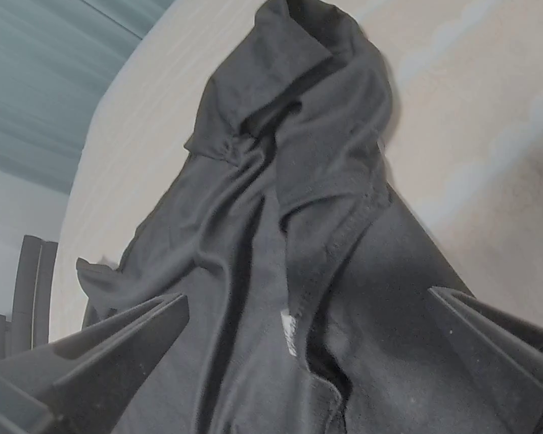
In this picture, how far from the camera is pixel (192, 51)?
38.0 centimetres

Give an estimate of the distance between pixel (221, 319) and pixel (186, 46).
46.3 centimetres

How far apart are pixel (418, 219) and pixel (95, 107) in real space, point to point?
194.5 centimetres

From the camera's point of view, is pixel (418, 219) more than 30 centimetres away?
no

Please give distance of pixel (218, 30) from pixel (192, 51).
7.0 centimetres

